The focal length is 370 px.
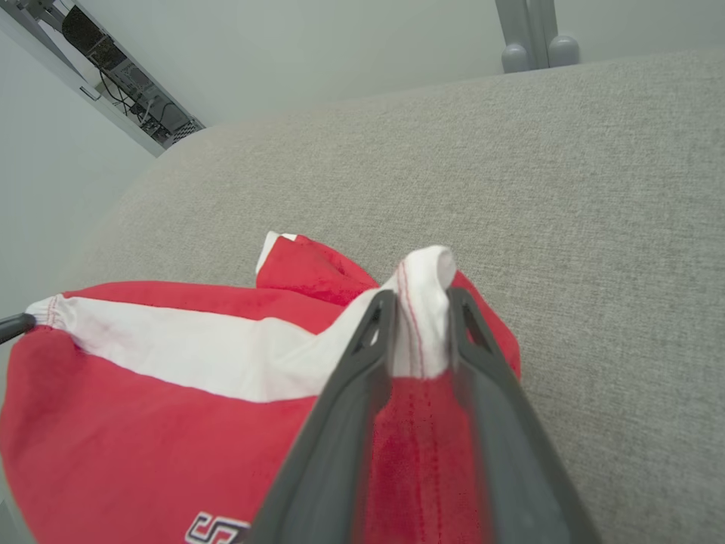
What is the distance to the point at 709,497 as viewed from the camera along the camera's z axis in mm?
101

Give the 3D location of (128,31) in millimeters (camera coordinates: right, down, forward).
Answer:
(-573, -592, 956)

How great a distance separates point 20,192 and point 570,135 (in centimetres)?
102.5

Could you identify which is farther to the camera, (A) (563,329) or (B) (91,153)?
(B) (91,153)

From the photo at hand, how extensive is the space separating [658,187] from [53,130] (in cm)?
106.5

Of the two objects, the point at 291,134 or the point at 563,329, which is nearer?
the point at 563,329

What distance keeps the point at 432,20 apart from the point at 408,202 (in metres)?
0.47

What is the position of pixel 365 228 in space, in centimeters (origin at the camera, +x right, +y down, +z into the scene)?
(0.2, -2.9, 24.8)

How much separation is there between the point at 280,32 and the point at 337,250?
2.209ft

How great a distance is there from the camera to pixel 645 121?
18.7 cm

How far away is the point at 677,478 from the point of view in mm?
108

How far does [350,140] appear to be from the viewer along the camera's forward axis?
325 millimetres

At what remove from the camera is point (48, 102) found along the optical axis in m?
0.81

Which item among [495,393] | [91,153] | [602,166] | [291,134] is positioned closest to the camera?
[495,393]

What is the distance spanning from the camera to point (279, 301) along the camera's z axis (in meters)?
0.20

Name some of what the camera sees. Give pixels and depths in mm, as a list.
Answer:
- grey post (533,35): 498 mm

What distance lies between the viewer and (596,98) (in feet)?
0.71

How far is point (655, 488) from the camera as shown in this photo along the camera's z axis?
10.9 centimetres
